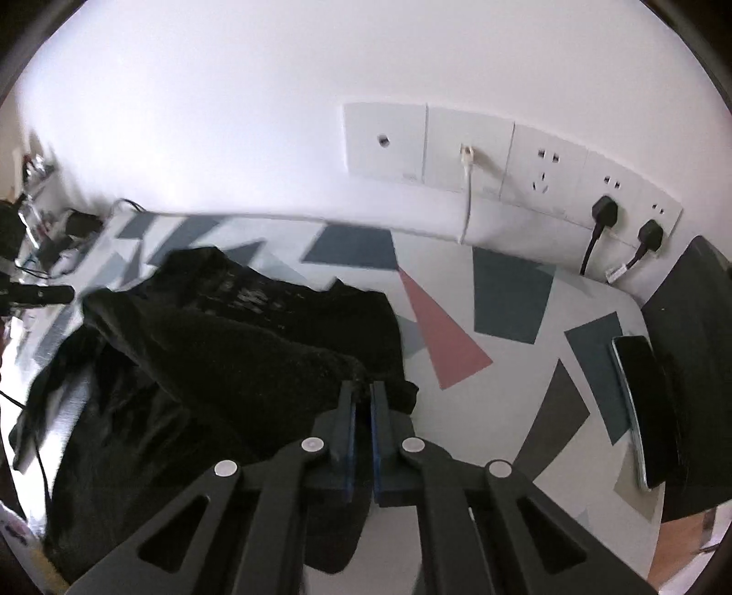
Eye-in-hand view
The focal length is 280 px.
Seen from the camera, the spot at (418, 84) lies at a depth of nineteen centimetres.
The camera is separated from the spot at (326, 85) by twenty-one centimetres.
When the spot at (346, 127) and the spot at (434, 227) are compared by camera distance, the farther is the spot at (434, 227).
Measured from the camera, the spot at (340, 449) is eight centimetres away.
